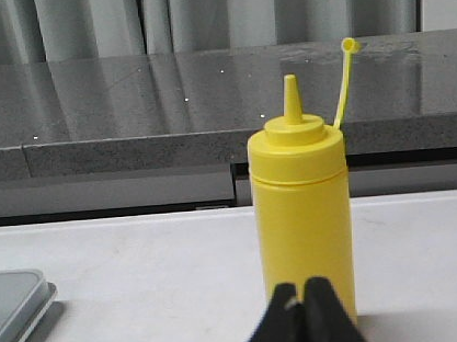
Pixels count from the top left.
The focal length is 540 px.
[request] What's the sideways correction so the jaws line up with the bottle? Tell me briefly.
[reply] From here, 0.6 centimetres left.
[request] Estimate how much forward motion is left before the fingertips draw level with the bottle. Tell me briefly.
[reply] About 19.6 centimetres, forward only.
